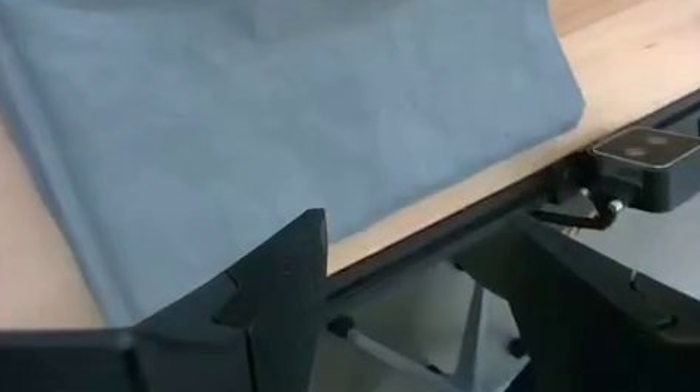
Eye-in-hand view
TCP to the folded grey cloth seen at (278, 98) along tool axis	4.2 inches
the folded grey cloth left/right from fingers	left 2.0 inches
